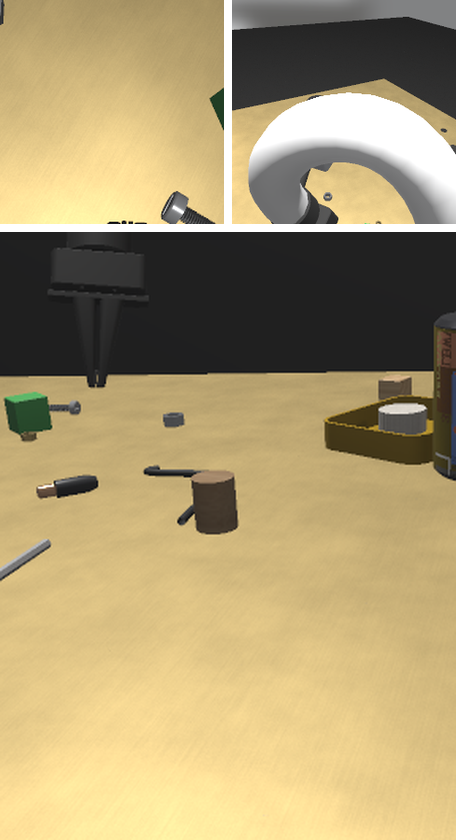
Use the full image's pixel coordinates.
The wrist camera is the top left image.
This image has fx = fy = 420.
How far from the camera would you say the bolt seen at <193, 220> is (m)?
about 0.197 metres

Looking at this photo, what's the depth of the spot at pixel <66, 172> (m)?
about 0.205 metres

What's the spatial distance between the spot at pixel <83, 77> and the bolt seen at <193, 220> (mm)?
about 89 millimetres

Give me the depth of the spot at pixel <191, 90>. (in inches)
about 8.8 inches

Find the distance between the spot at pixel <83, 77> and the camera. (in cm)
about 21.7 centimetres

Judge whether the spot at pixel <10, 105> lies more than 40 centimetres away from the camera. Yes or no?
no

